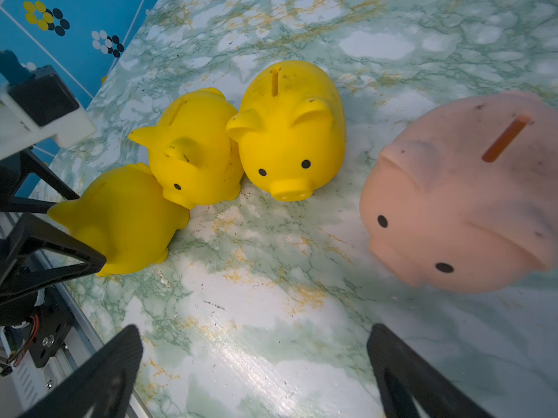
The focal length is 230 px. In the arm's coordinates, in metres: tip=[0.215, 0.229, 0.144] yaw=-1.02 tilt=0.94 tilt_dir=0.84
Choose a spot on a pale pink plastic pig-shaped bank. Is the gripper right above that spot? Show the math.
Pale pink plastic pig-shaped bank: pixel (466, 202)
Spot straight below the gripper: (304, 327)
Offset right in the image ≈ 0.098 m
Offset up in the image ≈ 0.055 m
Image right, in the arm's axes = (cos(yaw), sin(yaw)) = (cos(-1.02), sin(-1.02)) = (0.523, -0.852)
Image up, in the arm's axes = (-sin(yaw), cos(yaw)) = (0.852, 0.523)
Move = offset right × image right + offset up × image up = 0.098 × (0.523, -0.852) + 0.055 × (0.852, 0.523) = (0.098, -0.055) m
New position = tip + move = (0.215, 0.229) + (0.098, -0.055) = (0.313, 0.174) m
Length of the move = √(0.098² + (-0.055)²) = 0.112 m
Lined up (within 0.02 m)? 0.112 ≥ 0.02, so no
